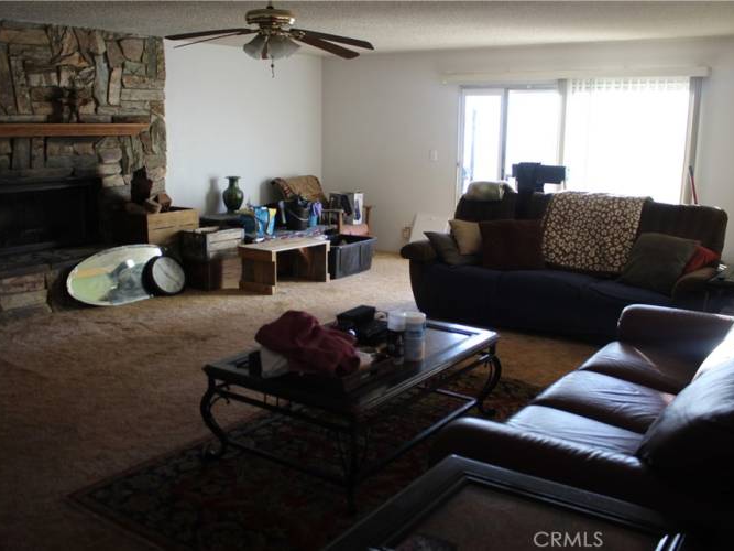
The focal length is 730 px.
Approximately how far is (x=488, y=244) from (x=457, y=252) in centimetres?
22

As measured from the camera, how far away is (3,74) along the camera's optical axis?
495 centimetres

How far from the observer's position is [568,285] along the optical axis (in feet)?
14.9

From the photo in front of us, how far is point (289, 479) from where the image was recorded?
108 inches

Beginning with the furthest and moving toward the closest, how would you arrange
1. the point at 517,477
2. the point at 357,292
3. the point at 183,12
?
the point at 357,292 → the point at 183,12 → the point at 517,477

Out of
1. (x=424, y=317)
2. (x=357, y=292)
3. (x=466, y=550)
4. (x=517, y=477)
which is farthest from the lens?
(x=357, y=292)

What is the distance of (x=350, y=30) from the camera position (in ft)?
18.4

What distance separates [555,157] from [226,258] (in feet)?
10.7

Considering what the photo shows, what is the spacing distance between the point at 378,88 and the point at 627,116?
101 inches

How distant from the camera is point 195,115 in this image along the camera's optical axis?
6.62 meters

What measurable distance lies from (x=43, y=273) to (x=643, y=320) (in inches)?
153

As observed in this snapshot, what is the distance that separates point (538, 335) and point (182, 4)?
306 centimetres

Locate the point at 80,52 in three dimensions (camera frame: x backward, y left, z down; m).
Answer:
(-5.40, 2.15, -1.67)

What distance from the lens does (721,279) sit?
3971 mm

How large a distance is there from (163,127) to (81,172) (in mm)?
863

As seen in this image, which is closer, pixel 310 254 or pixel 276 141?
pixel 310 254

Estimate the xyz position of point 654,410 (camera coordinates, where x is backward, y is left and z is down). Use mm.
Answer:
(-2533, -984, 462)

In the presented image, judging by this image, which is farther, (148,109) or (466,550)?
(148,109)

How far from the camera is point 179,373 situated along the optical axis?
392cm

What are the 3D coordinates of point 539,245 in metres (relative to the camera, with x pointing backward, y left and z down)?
(-4.99, -1.17, -0.21)

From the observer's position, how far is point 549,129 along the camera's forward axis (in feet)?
22.9

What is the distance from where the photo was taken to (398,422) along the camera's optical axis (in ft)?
10.8
